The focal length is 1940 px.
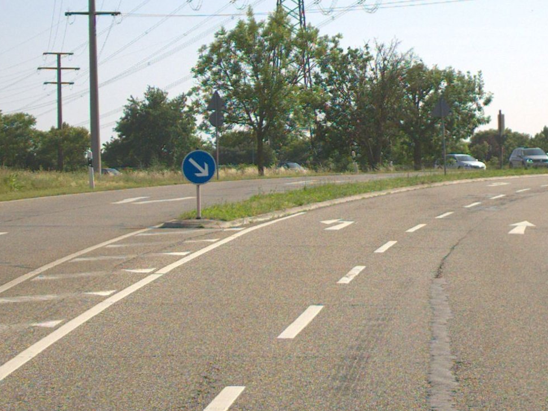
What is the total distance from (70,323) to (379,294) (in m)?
4.32

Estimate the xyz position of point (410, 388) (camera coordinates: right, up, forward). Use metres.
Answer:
(0.84, -1.12, 11.99)

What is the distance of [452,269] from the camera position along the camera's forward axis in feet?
76.1

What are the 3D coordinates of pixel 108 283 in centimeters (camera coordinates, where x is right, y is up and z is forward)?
(-173, -81, 2033)

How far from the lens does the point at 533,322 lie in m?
16.5

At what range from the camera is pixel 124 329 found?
51.2 feet

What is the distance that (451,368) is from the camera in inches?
516

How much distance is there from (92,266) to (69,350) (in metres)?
9.12

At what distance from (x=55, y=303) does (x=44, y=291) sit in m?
1.52

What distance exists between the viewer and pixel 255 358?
13575mm

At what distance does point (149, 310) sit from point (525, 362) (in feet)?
15.7

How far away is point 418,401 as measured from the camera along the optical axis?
11.5m

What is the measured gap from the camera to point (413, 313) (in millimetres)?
17215

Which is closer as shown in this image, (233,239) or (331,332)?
(331,332)

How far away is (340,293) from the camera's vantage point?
1945 centimetres

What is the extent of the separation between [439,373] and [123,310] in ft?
16.9

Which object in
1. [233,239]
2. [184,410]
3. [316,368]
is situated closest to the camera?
[184,410]

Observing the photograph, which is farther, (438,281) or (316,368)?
(438,281)

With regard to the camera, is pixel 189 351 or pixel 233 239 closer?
pixel 189 351

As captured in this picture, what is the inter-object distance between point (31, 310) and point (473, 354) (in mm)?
4777

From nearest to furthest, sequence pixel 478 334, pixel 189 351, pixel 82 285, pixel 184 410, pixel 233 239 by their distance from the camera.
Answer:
pixel 184 410, pixel 189 351, pixel 478 334, pixel 82 285, pixel 233 239

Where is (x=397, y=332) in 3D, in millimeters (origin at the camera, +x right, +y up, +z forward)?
(988, -1010, 15470)

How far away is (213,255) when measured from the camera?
25.6 meters
